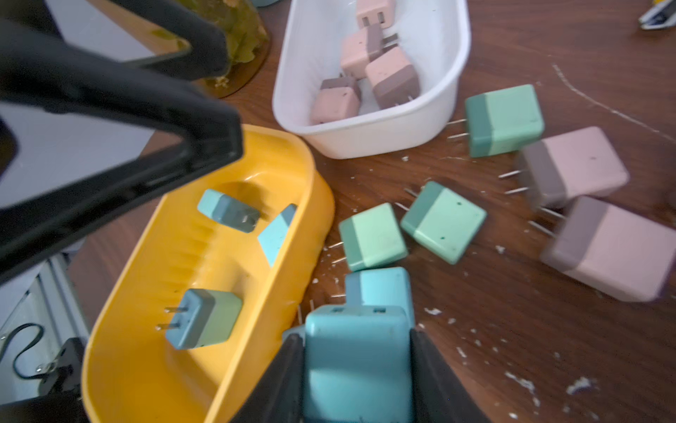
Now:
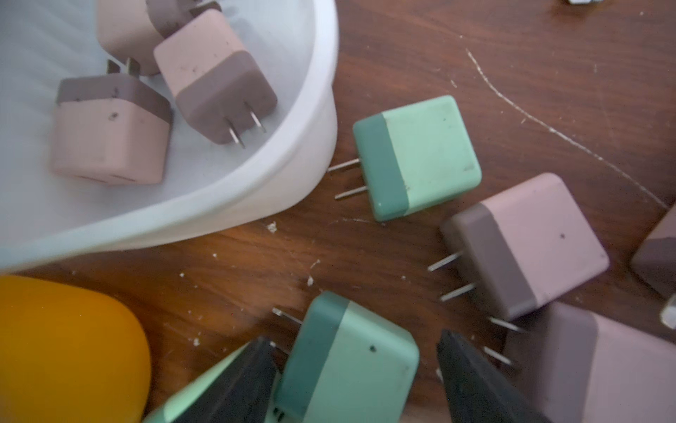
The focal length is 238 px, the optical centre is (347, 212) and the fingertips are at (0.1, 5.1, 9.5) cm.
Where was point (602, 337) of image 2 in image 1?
[611, 213]
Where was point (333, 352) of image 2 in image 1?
[436, 203]
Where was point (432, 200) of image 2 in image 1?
[508, 138]
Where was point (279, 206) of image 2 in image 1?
[413, 141]
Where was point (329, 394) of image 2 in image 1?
[432, 219]
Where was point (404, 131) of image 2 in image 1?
[496, 101]
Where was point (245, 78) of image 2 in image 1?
[410, 77]
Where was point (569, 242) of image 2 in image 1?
[598, 162]
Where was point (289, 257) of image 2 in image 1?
[413, 174]
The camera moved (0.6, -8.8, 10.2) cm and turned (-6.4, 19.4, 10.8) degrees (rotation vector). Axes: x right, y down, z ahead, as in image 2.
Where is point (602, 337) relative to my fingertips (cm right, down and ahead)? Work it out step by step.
In image 1: (611, 213)
Lens distortion: small
Without the rotation = (611, 213) rotated by (6.4, -19.4, -10.8) degrees = (474, 157)
Shift in y = 157 - 337 = -180 px
Pixels from centre = 157 - 212 = -55 px
Depth = (focal length * move down - pixels from centre * move ahead) / shift = (238 * (-8.8) - (-55) * 10.2) / (-180) = (-2094.4 - (-561)) / (-180) = -1533.4 / (-180) = 8.5 cm
Right of the camera ~ 9.2 cm
Down from the camera ~ 4.2 cm
From the fingertips = (right, down, depth) - fingertips = (9.2, 4.2, 8.5) - (0.1, 5.1, 9.5) = (9.1, -0.9, -1.0) cm
Between the fingers? no
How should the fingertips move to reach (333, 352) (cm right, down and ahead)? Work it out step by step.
In image 1: (436, 203)
Lens distortion: small
Without the rotation = (436, 203) rotated by (6.4, -19.4, -10.8) degrees = (347, 169)
Shift in y = 169 - 352 = -183 px
Pixels from centre = 169 - 212 = -43 px
Depth = (focal length * move down - pixels from centre * move ahead) / shift = (238 * (-8.8) - (-43) * 10.2) / (-183) = (-2094.4 - (-438.6)) / (-183) = -1655.8 / (-183) = 9.0 cm
Right of the camera ~ -0.5 cm
Down from the camera ~ 5.0 cm
From the fingertips = (right, down, depth) - fingertips = (-0.5, 5.0, 9.0) - (0.1, 5.1, 9.5) = (-0.6, -0.1, -0.5) cm
Between the fingers? yes
